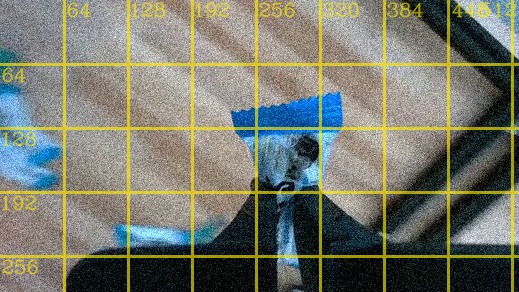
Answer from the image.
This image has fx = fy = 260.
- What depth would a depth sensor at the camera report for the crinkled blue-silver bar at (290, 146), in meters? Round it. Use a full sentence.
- The depth of the crinkled blue-silver bar at (290, 146) is 0.10 metres.
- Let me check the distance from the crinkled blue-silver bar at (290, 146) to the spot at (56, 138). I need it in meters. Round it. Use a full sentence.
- The actual distance between the crinkled blue-silver bar at (290, 146) and the spot at (56, 138) is close to 0.33 metres.
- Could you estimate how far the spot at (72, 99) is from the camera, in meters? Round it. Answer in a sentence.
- The distance between the camera and the spot at (72, 99) comes out to 0.29 metres.
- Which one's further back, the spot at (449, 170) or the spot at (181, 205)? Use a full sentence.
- Of the two, the spot at (449, 170) and the spot at (181, 205), the farther is the spot at (181, 205).
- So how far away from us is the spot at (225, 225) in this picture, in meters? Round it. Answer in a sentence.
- The distance between the camera and the spot at (225, 225) comes out to 0.32 metres.
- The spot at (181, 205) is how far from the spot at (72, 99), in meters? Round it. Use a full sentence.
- A straight line from the spot at (72, 99) to the spot at (181, 205) would be 0.17 metres long.
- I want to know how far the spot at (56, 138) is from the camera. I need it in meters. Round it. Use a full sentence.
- Seen from the camera, the spot at (56, 138) lies at a depth of 0.31 metres.
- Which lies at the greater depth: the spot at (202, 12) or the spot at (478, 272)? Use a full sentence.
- Comparing the spot at (478, 272) and the spot at (202, 12), the more distant object is the spot at (202, 12).
